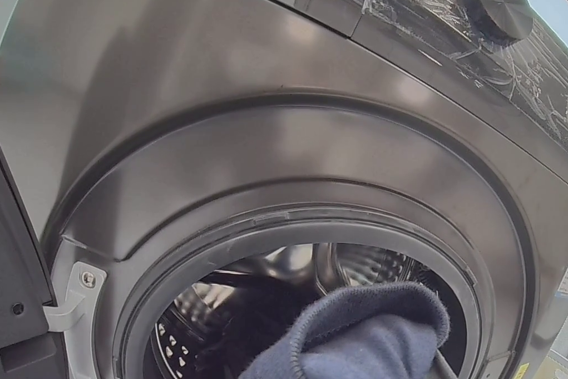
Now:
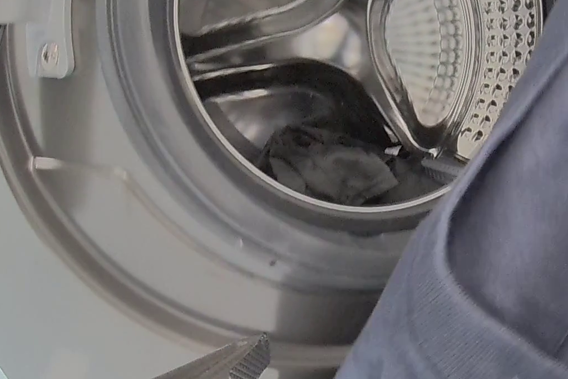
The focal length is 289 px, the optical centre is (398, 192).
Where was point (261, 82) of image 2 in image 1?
[227, 279]
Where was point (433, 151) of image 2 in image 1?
hidden
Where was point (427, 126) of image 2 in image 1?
hidden
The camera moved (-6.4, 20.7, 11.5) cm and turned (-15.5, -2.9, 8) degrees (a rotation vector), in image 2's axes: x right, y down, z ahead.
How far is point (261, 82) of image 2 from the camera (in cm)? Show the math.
Same point in image 1: (227, 279)
Lens distortion: too large to triangulate
Estimated depth ≈ 34.8 cm
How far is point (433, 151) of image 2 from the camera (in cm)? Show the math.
Same point in image 1: hidden, so can't triangulate
Estimated depth ≈ 48.8 cm
